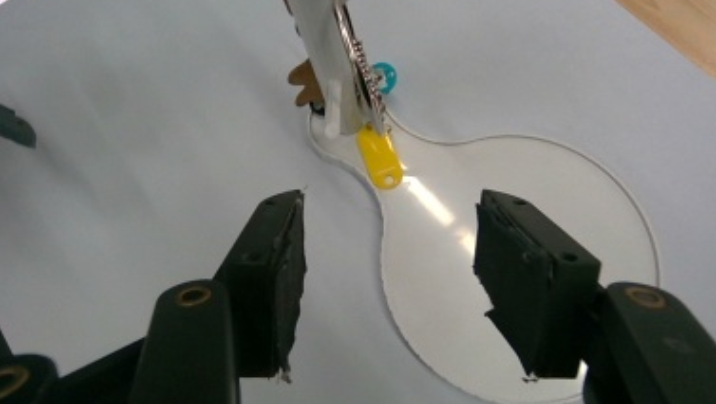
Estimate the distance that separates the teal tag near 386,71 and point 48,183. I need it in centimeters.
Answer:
27.7
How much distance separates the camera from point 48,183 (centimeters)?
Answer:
32.1
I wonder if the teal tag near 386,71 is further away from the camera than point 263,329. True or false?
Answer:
True.
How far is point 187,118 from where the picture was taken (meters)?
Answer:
0.319
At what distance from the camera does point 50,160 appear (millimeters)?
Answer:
326
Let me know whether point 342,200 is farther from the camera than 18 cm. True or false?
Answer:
True.
